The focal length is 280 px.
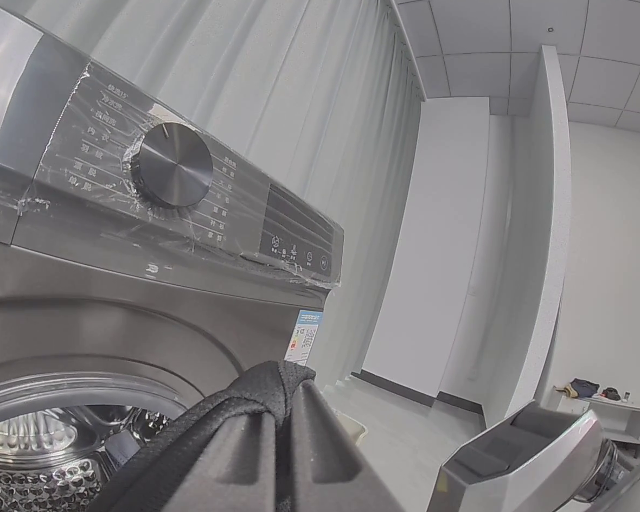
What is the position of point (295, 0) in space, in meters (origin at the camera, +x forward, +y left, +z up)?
(0.916, 0.067, 1.088)

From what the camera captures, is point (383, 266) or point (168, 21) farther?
point (383, 266)

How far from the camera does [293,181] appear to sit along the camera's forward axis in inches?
44.33

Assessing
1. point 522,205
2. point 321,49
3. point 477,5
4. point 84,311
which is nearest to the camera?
point 84,311

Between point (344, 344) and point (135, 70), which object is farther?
point (344, 344)

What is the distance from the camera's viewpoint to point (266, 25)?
2.702 ft

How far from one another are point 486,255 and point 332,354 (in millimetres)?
1659

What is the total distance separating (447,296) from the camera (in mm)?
2346

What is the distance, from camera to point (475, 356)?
7.596 ft

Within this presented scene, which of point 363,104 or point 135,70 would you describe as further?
point 363,104

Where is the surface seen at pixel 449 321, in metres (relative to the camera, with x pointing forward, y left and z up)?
(2.299, -1.097, -0.557)

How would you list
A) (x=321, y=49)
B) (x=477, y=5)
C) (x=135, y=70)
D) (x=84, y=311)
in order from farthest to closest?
(x=477, y=5) > (x=321, y=49) > (x=135, y=70) > (x=84, y=311)

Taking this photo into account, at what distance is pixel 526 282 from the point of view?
214.7 cm

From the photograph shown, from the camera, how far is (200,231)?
0.664 ft

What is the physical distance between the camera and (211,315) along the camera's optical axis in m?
0.240

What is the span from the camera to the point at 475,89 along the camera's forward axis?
2.468 metres

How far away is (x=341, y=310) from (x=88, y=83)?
5.849 feet

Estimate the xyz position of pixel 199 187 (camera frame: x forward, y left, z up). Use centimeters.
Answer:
(18.5, 8.5, 4.8)

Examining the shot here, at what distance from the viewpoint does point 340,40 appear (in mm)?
1242

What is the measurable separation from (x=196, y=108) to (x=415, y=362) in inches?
94.88

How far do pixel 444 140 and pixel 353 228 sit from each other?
172.6cm

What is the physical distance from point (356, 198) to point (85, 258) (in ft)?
5.291

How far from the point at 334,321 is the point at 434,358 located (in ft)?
3.601
